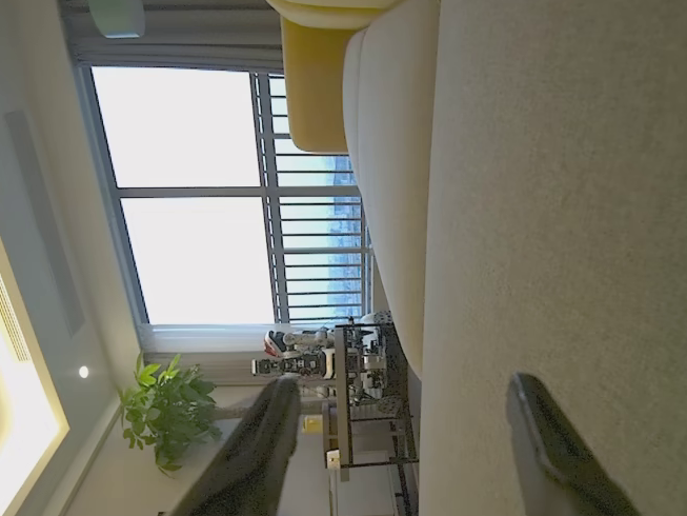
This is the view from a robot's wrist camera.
Which is farther out, the plant at x=166, y=416 or pixel x=179, y=241?
Pixel x=179, y=241.
Give me the range from the camera to pixel x=175, y=416.
12.3 ft.
What distance separates pixel x=150, y=177 from the camera?
13.9 ft.
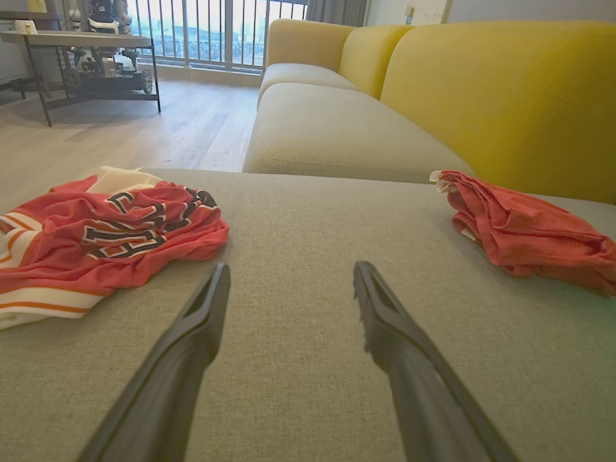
Which is farther out, pixel x=139, y=275 or the dark-legged table at x=77, y=42?
The dark-legged table at x=77, y=42.
Give me the range from the camera to pixel x=12, y=353.
0.6 ft.
What distance separates pixel x=589, y=416 from the camera?
0.7 ft.
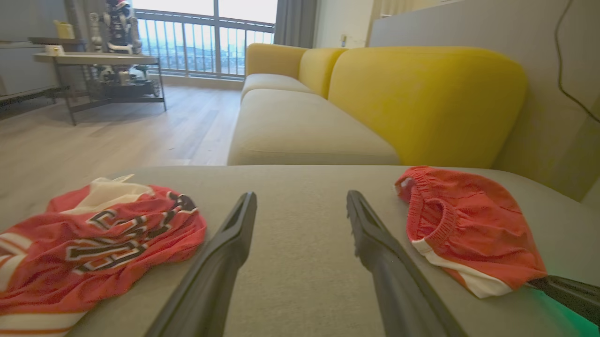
Which is farther out, pixel x=243, y=18 or the yellow sofa at x=422, y=94?
Pixel x=243, y=18.
Give me the range from the camera to pixel x=263, y=221.
1.0 ft.
What distance separates pixel x=272, y=182 from the camera?
1.4 ft.
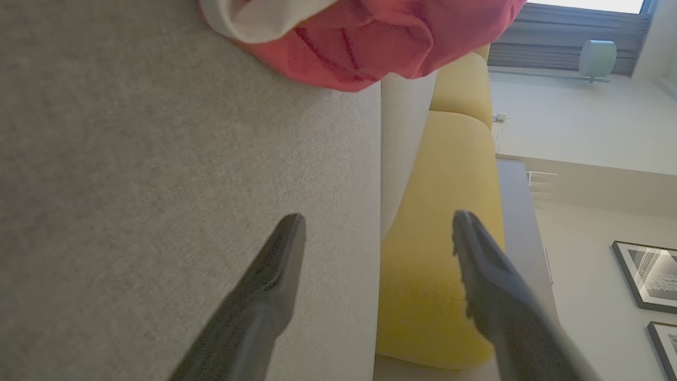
Which is farther out, pixel x=65, y=301 or pixel x=194, y=370?
Pixel x=65, y=301.
Give me the range from the camera to pixel x=183, y=98.
0.4 ft.
What distance separates pixel x=330, y=245 from the camera?
0.9 ft.
